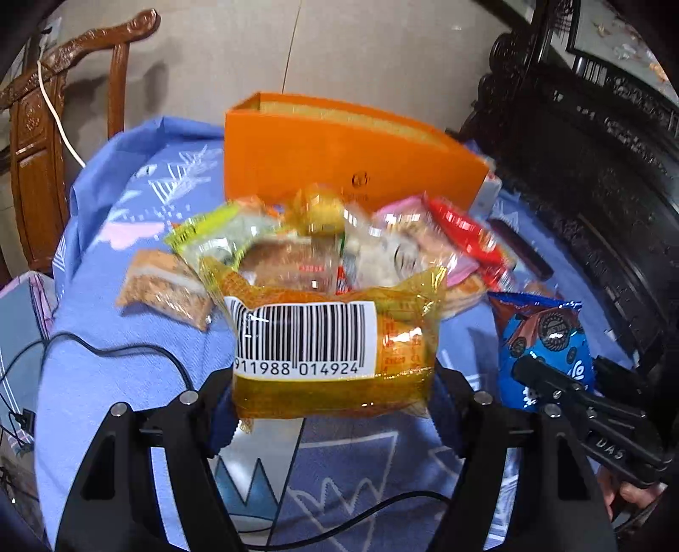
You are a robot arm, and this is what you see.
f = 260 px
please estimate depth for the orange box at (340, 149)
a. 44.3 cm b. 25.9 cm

b

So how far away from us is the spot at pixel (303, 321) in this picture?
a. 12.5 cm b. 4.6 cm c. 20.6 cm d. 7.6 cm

d

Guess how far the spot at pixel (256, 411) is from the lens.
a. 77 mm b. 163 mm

a

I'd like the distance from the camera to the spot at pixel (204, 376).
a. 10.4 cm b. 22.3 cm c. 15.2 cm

c

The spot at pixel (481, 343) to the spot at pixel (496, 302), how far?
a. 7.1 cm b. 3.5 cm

a

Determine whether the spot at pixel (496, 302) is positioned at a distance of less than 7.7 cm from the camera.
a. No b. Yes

a

